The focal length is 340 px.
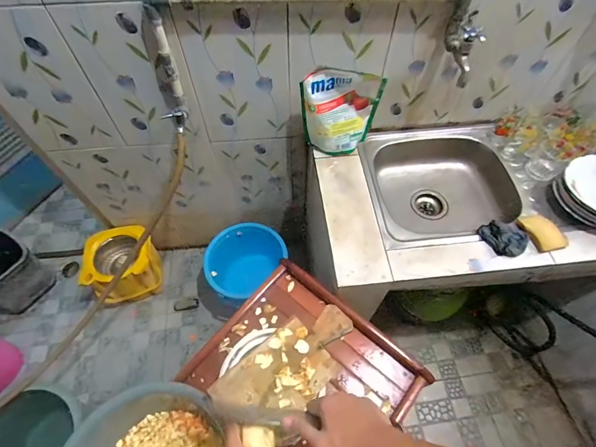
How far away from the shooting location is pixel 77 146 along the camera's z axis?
3.281 feet

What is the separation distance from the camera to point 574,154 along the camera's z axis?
36.08 inches

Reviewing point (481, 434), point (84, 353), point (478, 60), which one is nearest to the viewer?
point (478, 60)

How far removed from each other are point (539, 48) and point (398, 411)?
940mm

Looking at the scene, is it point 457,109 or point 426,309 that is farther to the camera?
point 426,309

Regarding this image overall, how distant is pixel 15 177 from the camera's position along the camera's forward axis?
59.42 inches

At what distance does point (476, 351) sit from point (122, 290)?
143.2 cm

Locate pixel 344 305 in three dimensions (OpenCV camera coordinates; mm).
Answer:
(112, 196, 804)

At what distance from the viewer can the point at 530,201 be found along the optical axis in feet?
2.927

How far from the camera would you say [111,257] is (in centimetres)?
135.1

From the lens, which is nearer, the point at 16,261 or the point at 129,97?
the point at 129,97

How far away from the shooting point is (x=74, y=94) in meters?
0.850

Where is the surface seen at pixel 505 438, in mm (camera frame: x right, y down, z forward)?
(729, 755, 1179)

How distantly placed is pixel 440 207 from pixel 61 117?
1.101 m

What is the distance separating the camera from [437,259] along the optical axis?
79.3cm

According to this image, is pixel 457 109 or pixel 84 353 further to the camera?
pixel 84 353

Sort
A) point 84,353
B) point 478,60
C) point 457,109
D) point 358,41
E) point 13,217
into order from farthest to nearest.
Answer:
point 13,217 → point 84,353 → point 457,109 → point 478,60 → point 358,41

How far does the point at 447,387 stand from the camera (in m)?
1.265

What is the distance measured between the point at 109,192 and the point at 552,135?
1.394m

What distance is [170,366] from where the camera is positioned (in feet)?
4.253

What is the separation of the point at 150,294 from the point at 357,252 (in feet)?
3.449

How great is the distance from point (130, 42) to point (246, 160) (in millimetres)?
454

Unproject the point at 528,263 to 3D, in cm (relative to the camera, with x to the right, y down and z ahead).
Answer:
(55.3, 9.6, 80.5)
